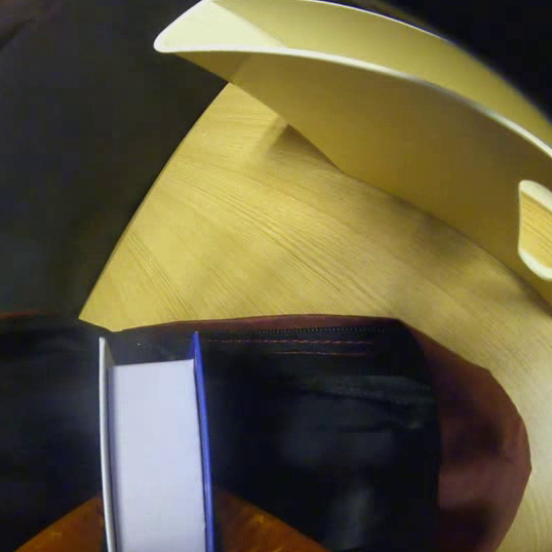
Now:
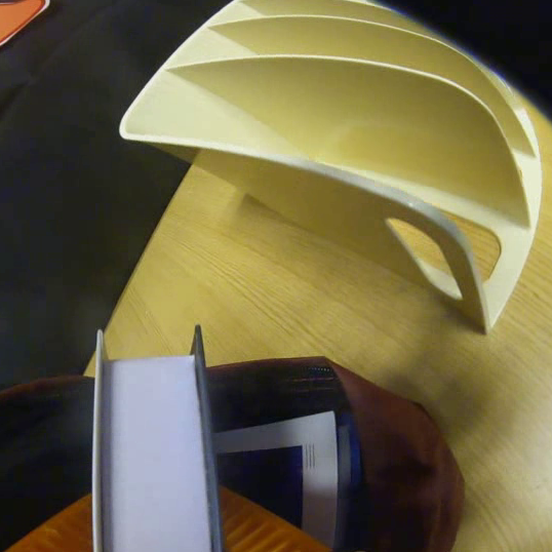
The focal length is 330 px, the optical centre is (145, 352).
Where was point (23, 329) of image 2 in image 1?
[7, 278]
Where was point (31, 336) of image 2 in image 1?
[16, 285]
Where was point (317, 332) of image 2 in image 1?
[373, 291]
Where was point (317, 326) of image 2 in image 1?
[373, 285]
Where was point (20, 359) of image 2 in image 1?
[3, 312]
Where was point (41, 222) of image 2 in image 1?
[34, 156]
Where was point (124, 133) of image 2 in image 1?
[160, 47]
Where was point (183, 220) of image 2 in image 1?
[196, 160]
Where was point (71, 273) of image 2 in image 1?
[64, 214]
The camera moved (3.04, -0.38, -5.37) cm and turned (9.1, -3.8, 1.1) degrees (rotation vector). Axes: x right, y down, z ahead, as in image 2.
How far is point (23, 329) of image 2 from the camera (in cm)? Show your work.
Match in image 1: (7, 278)
Lens distortion: too large to triangulate
Estimated depth ≈ 52.7 cm
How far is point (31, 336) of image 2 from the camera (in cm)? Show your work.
Match in image 1: (16, 285)
Lens distortion: too large to triangulate
Estimated depth ≈ 54.5 cm
